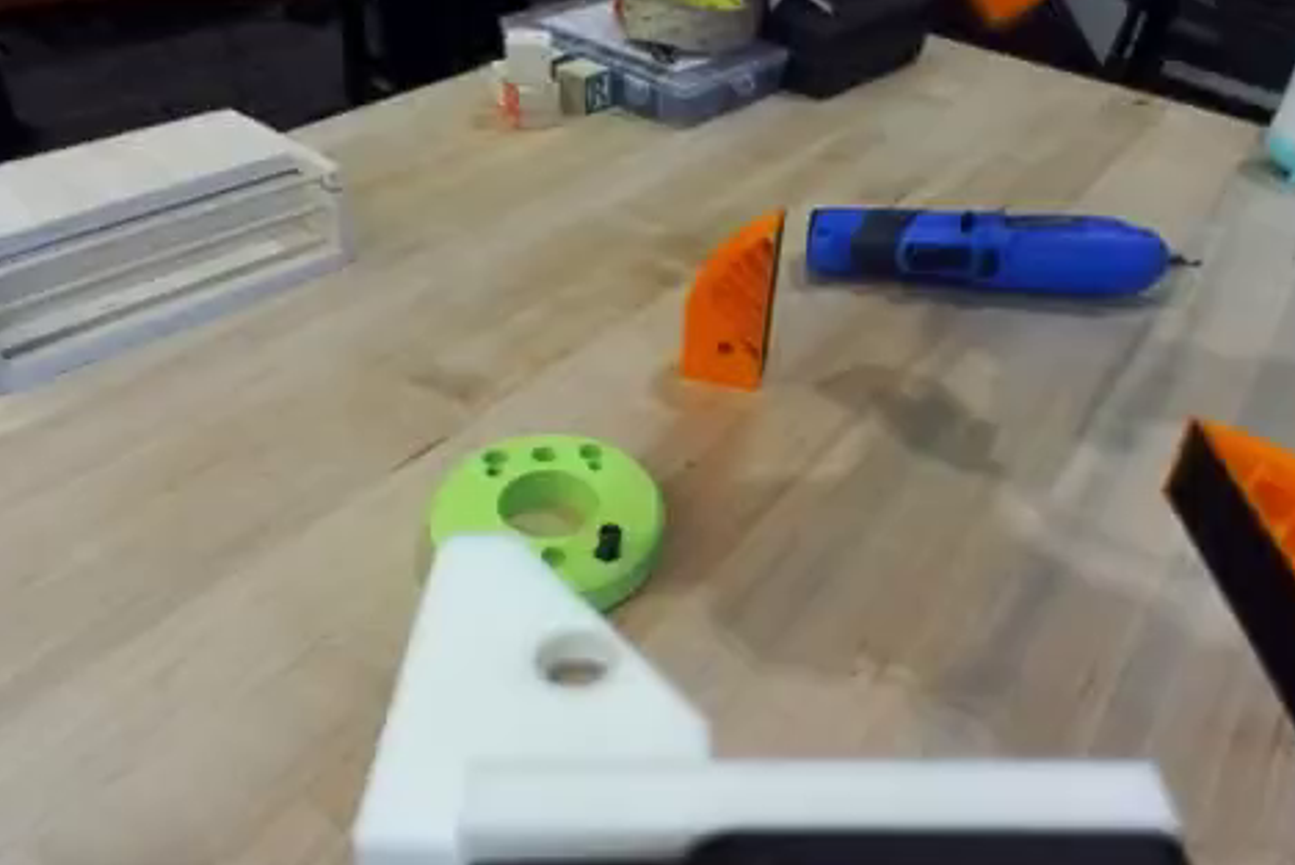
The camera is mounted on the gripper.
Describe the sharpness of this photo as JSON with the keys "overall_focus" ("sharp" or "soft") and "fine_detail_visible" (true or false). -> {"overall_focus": "soft", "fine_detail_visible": false}
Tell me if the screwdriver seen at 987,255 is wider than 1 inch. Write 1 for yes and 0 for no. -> 1
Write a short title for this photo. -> Workbench with Tool and Parts
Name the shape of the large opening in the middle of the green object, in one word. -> Circle
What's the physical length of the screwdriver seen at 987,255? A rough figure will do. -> Roughly 9 inches
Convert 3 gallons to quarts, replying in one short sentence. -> 3 gallons is 12 quarts.
